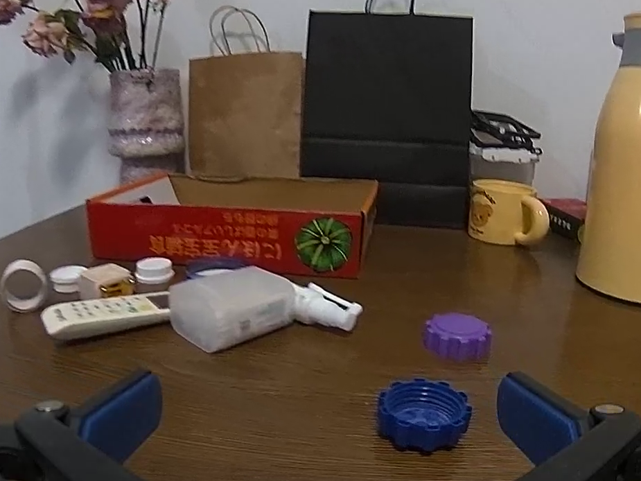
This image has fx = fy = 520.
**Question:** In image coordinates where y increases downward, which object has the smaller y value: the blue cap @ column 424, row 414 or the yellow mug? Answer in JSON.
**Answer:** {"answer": "the yellow mug"}

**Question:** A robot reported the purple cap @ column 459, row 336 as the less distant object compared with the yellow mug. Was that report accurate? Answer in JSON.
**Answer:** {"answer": "yes"}

